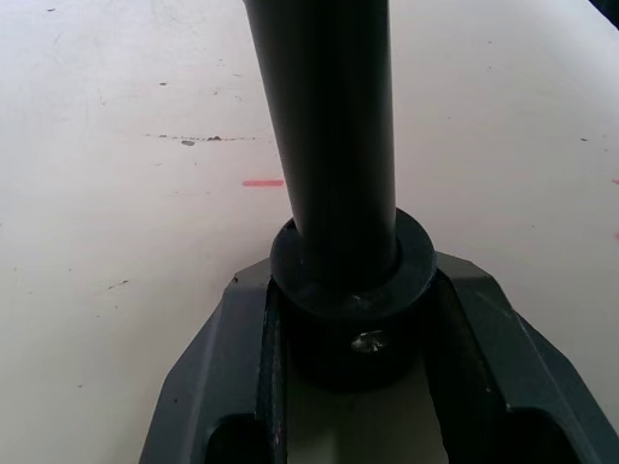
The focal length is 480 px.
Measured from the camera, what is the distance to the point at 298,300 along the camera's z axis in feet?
0.246

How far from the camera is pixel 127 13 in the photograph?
0.219 metres

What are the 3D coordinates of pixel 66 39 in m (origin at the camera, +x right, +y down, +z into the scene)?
(-0.107, -0.085, 0.203)

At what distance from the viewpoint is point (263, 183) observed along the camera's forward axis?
13.3cm

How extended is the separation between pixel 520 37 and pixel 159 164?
0.155 metres

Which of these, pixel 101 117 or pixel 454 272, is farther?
pixel 101 117

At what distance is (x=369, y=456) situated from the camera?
8.4 cm

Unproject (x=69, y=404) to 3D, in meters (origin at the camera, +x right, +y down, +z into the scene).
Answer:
(-0.046, 0.033, 0.090)

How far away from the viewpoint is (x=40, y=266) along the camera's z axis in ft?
0.370

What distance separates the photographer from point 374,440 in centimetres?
8.6

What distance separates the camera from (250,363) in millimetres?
63

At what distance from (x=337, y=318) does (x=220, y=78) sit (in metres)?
0.130

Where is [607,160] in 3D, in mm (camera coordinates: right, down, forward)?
(88, -21, 139)

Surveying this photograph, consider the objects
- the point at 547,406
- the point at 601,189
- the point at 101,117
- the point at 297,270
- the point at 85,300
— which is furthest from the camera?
the point at 101,117

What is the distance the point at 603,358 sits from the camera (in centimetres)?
9.5

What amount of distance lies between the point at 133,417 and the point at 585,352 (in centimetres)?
8.9

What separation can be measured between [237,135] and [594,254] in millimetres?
105

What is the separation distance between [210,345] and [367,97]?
40mm

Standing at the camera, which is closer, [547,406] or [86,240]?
[547,406]

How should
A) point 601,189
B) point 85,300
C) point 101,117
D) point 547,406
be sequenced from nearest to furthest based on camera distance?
point 547,406 < point 85,300 < point 601,189 < point 101,117

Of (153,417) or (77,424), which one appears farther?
(77,424)

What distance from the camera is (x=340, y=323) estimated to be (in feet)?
0.238

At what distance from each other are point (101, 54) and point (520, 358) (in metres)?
0.195
